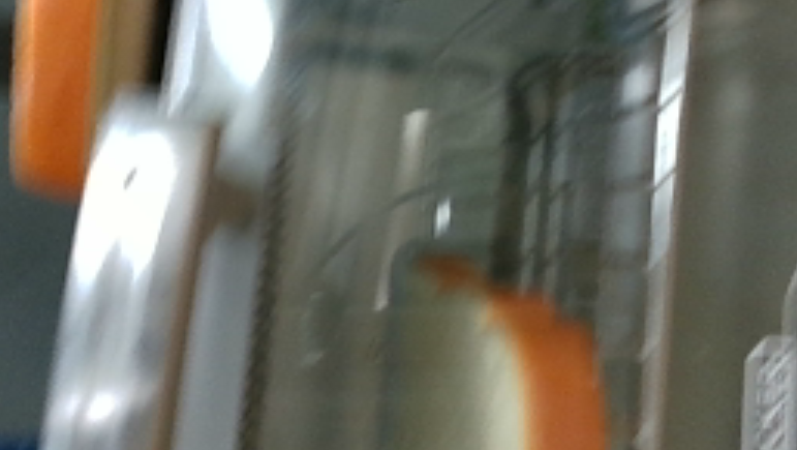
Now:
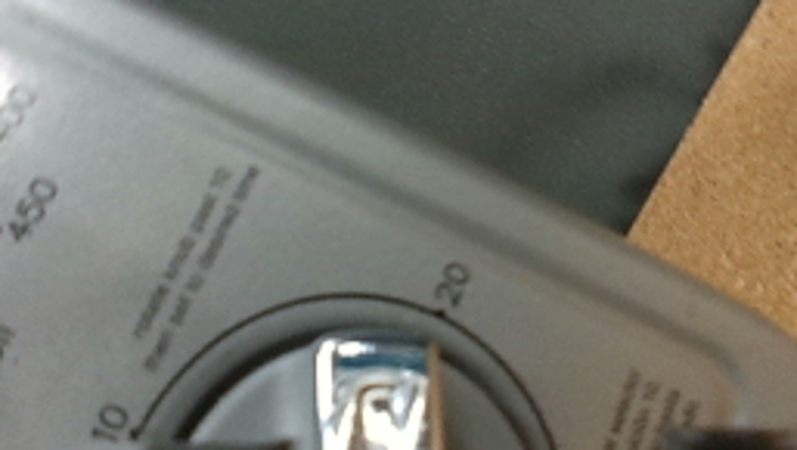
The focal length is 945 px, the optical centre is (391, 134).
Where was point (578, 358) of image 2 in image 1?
out of view
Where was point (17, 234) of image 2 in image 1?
out of view
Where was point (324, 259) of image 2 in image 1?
out of view
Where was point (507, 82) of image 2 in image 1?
out of view
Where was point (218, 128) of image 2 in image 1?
out of view
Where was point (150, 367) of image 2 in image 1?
out of view
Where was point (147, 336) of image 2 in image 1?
out of view
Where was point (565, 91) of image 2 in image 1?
out of view
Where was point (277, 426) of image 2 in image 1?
out of view
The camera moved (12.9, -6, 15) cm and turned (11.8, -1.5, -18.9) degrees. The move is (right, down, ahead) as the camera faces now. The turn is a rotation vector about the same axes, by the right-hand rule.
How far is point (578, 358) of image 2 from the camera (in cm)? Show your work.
Same point in image 1: out of view, so can't triangulate
Estimated depth ≈ 9.7 cm
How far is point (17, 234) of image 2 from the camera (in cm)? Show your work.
Same point in image 1: out of view, so can't triangulate
Estimated depth ≈ 9.1 cm
